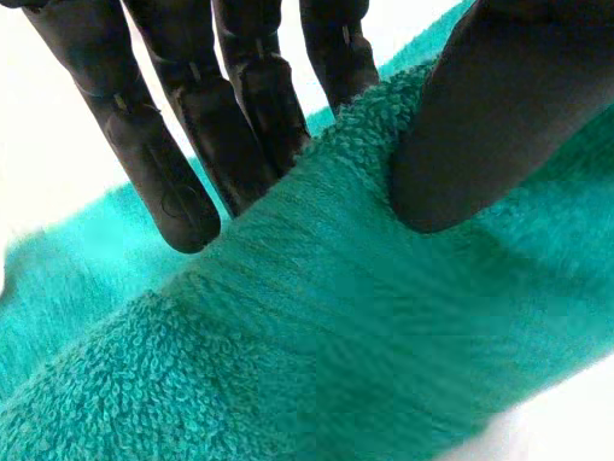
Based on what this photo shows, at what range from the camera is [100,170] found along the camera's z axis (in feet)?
1.825

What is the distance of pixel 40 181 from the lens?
0.522 meters

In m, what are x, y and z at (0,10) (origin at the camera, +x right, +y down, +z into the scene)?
(-0.308, -0.222, 0.485)

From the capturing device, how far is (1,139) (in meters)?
0.497

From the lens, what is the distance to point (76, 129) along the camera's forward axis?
538 millimetres

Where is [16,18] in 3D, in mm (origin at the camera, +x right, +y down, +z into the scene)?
(-298, -217, 494)

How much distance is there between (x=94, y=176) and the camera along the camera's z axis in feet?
1.816

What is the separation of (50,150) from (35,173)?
2.9 centimetres

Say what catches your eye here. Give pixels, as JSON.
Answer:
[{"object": "towel", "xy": [292, 408]}]

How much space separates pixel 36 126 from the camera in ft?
1.689

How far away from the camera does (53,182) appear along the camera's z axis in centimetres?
53.0

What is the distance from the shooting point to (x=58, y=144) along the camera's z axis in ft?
1.736
